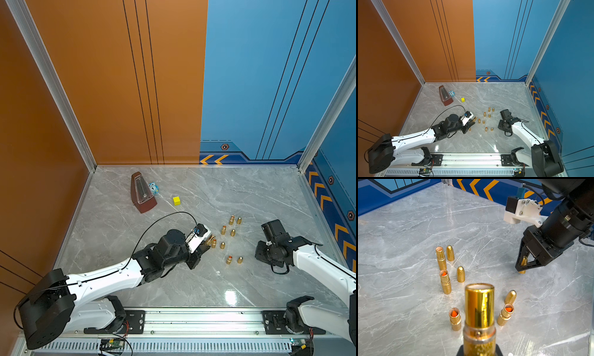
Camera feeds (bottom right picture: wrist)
Input: What's the planar correction from the current tool axis to the lipstick at (x=479, y=316)? Reply in plain English.
Output: Lining the jaws up with the lipstick at (x=479, y=316) requires a translation of 0.1 centimetres left and 4.1 centimetres up.
Input: hand lined up w/ the cap at (x=524, y=261) to within 5 centimetres? (yes/no)
Output: no
Input: how far do I still have to push forward to be even with the cap at (x=524, y=261)
Reply in plain English.
Output: Counting only the direction the gripper points, the cap at (x=524, y=261) is ahead of the jaw tips by 21.4 centimetres.
